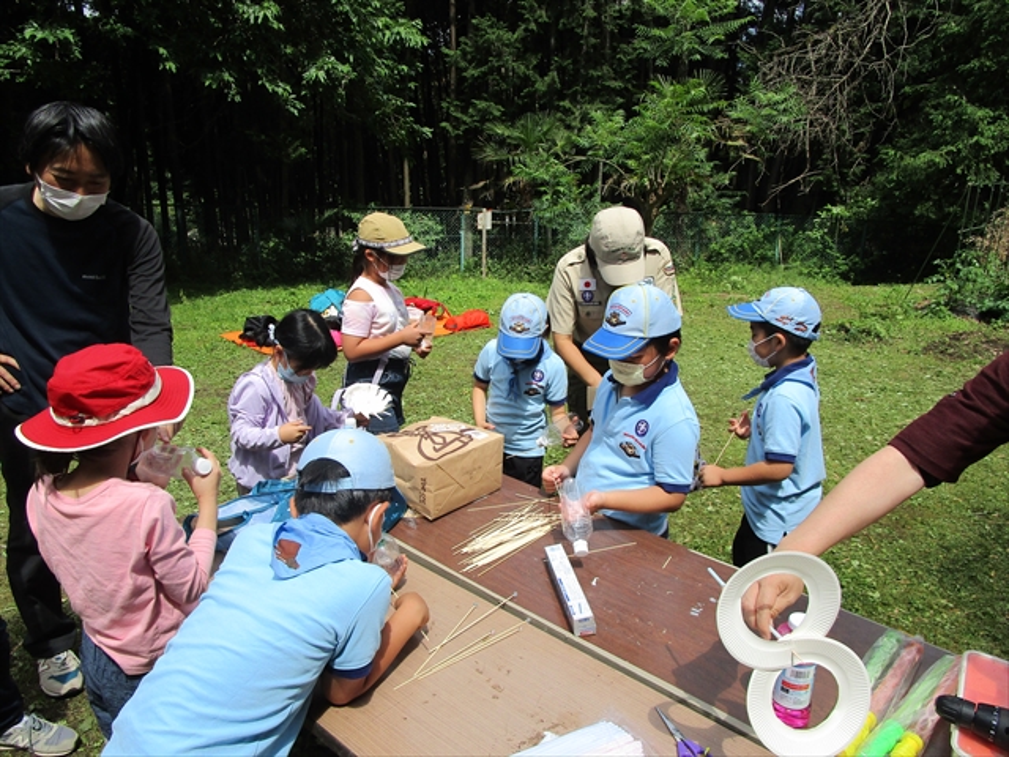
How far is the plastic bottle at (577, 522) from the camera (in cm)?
245.1
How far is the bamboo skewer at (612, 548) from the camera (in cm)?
244.1
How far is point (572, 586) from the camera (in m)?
2.082
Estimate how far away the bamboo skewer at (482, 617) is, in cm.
209.9
